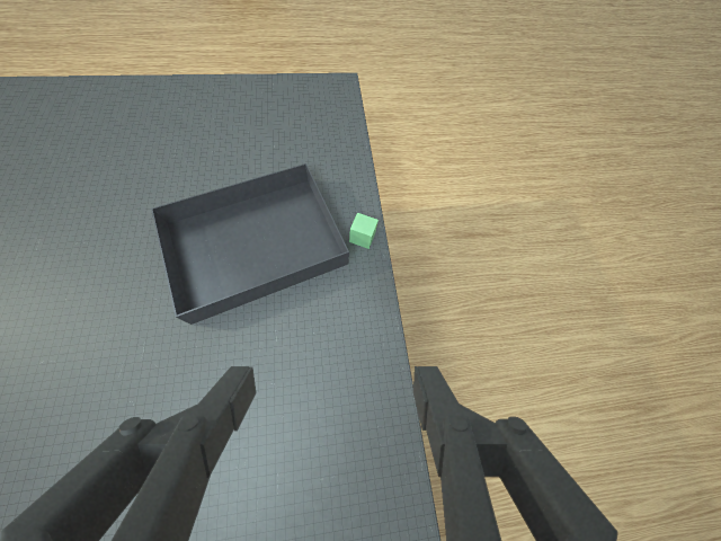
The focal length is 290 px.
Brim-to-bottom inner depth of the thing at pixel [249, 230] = 0.04 m
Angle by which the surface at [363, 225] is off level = 1°
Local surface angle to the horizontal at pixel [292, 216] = 0°
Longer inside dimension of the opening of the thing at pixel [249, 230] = 0.22 m
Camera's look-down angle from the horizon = 67°
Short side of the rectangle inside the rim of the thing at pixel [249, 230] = 0.16 m
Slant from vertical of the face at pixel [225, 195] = 0°
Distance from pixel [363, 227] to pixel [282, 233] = 0.13 m
